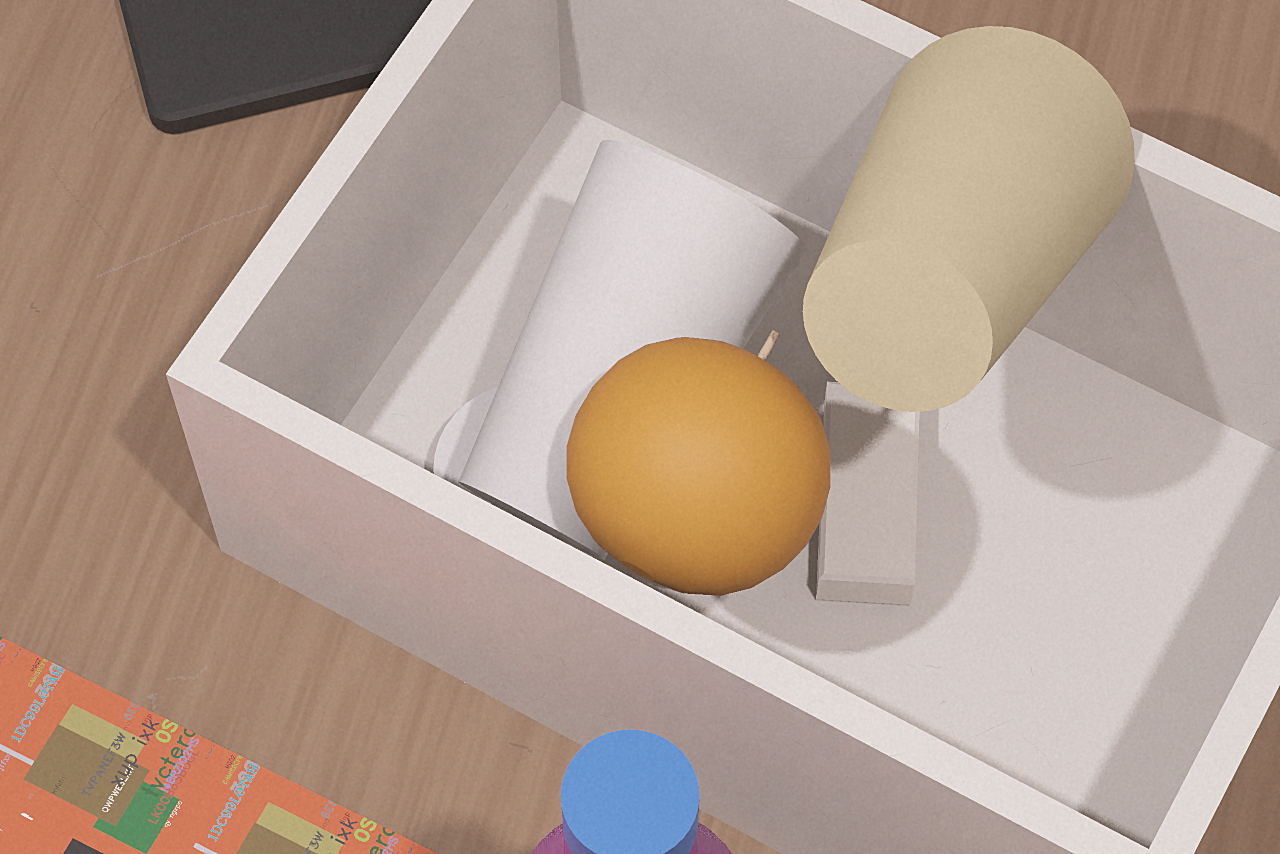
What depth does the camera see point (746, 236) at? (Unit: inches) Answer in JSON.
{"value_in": 33.8}
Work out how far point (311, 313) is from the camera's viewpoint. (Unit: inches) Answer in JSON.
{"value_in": 34.6}
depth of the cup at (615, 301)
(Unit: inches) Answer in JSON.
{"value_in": 33.7}
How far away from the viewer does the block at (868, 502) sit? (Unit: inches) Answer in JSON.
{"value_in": 36.2}
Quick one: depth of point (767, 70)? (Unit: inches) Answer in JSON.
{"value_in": 36.1}
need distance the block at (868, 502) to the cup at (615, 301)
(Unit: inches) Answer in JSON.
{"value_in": 4.5}
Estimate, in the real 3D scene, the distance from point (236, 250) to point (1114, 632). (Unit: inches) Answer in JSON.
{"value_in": 12.0}
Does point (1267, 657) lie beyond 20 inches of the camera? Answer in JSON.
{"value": true}
